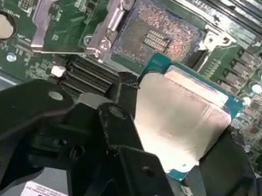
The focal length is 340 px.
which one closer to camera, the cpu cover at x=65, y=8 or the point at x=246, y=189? point at x=246, y=189
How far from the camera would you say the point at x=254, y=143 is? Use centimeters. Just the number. 31.8
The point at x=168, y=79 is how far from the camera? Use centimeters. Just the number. 13.7
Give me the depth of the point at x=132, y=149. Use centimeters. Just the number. 9.0
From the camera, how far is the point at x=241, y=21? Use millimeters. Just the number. 263
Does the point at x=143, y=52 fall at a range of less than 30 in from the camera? Yes.
